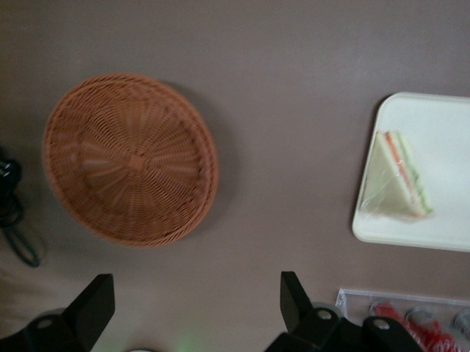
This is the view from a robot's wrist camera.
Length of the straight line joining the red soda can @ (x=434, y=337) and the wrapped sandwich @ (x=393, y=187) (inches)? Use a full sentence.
The red soda can @ (x=434, y=337) and the wrapped sandwich @ (x=393, y=187) sit about 11.1 inches from each other.
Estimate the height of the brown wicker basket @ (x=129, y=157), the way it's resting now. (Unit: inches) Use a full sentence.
The brown wicker basket @ (x=129, y=157) stands 2.1 inches high.
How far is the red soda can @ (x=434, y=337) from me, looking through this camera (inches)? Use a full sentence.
The distance from the camera to the red soda can @ (x=434, y=337) is 20.1 inches.
